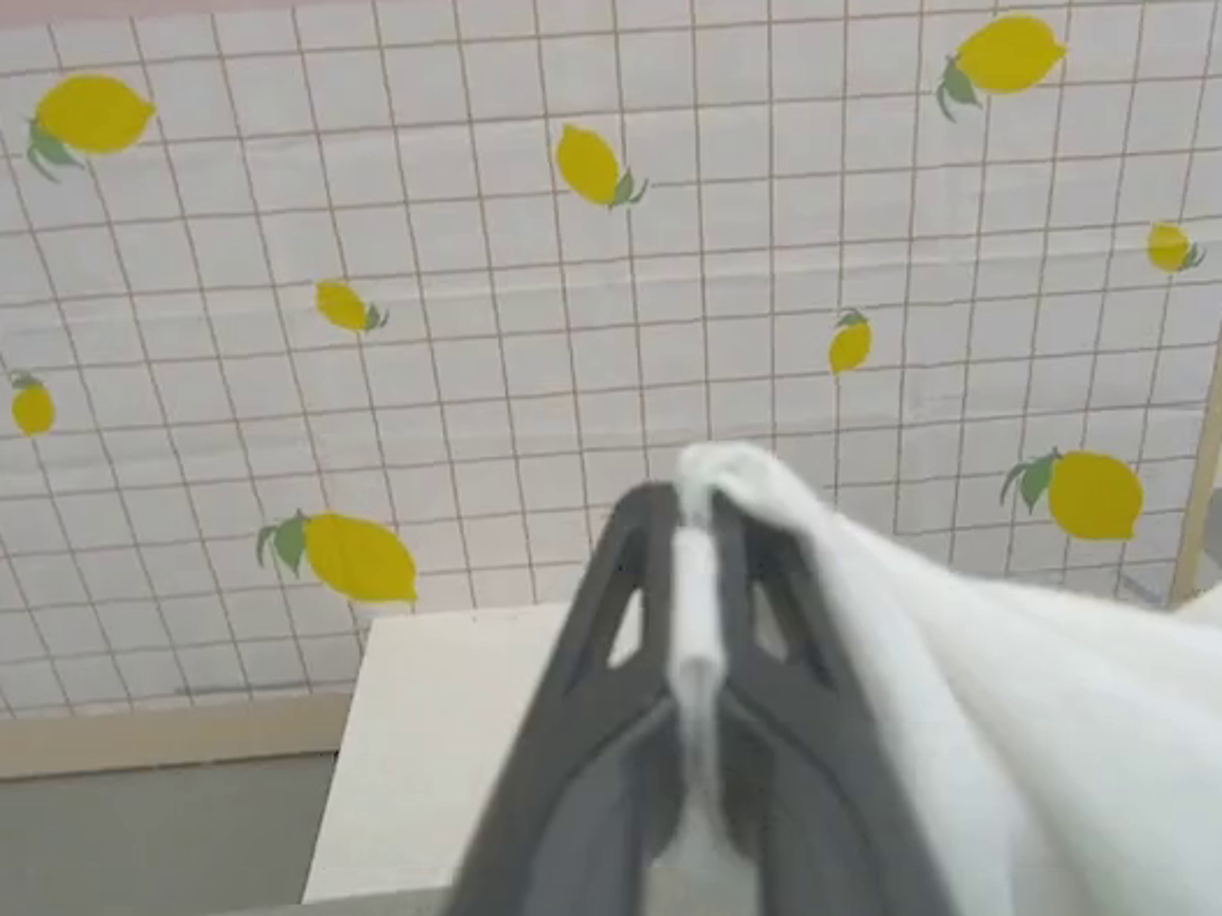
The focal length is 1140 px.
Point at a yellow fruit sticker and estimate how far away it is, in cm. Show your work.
Position in the image: (362, 562)
Edge pixels: (260, 532), (414, 576)
Span in the image = sqrt((414 - 260)**2 + (576 - 532)**2) = 160 px
True span ~ 11.1 cm
Depth = focal length * true span / span in the image = 1140 * 11.1 / 160 = 79.1 cm
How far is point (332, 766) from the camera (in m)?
0.892
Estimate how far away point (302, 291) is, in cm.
71.5
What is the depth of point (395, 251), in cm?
70.7
